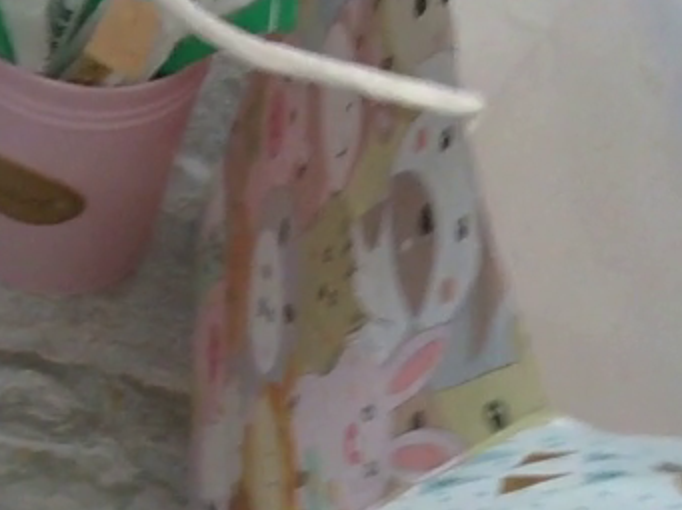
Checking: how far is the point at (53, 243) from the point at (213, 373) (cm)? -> roughly 9.1 centimetres
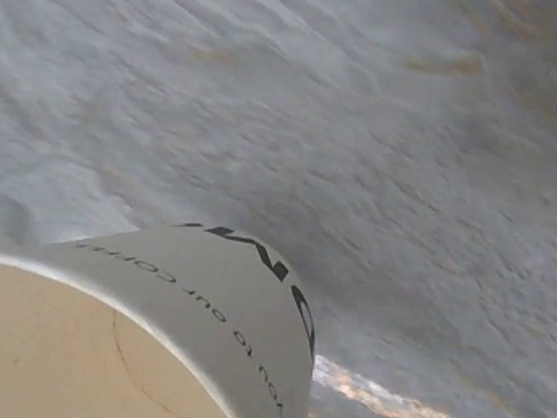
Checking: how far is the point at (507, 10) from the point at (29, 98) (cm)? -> roughly 17.5 centimetres
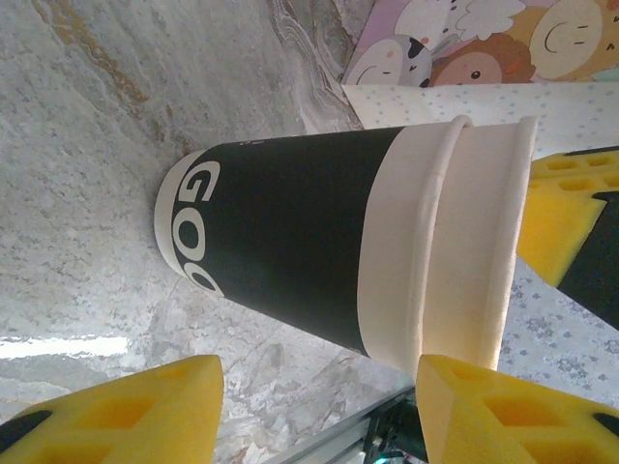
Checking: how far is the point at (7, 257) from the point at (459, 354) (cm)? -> roughly 13.5 centimetres
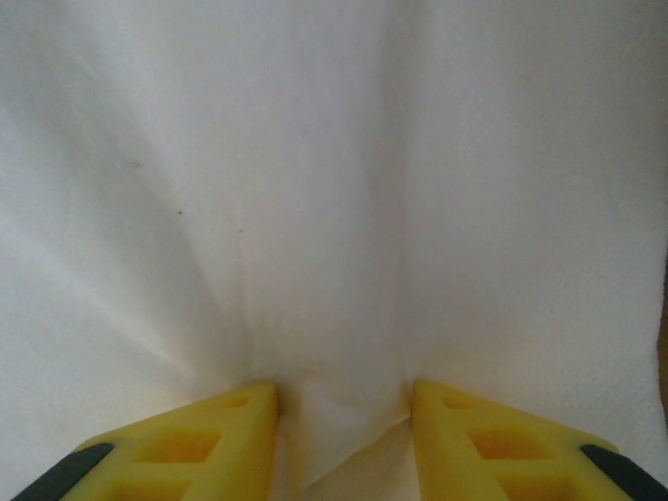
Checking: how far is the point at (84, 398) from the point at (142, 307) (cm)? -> roughly 2.3 centimetres
